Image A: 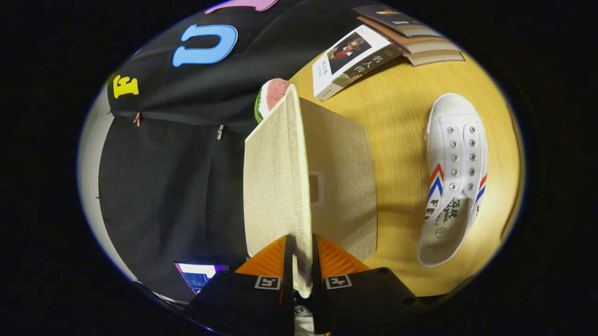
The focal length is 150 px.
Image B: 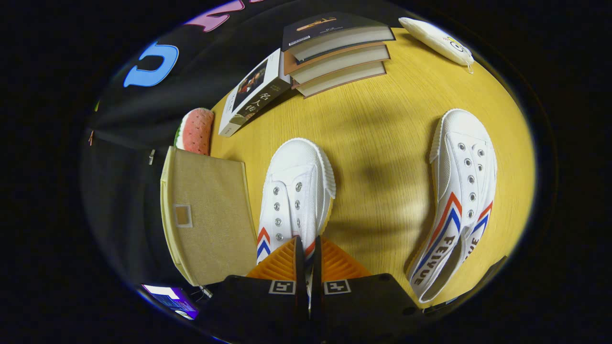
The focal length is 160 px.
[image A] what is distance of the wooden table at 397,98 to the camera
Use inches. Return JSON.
{"answer_in": 8.4}

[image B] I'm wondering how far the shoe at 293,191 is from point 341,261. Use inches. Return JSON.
{"answer_in": 3.3}

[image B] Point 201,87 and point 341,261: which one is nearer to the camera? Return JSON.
{"answer": "point 341,261"}

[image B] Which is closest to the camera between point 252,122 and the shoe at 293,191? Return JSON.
{"answer": "shoe at 293,191"}

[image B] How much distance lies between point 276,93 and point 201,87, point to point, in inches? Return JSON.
{"answer_in": 21.6}

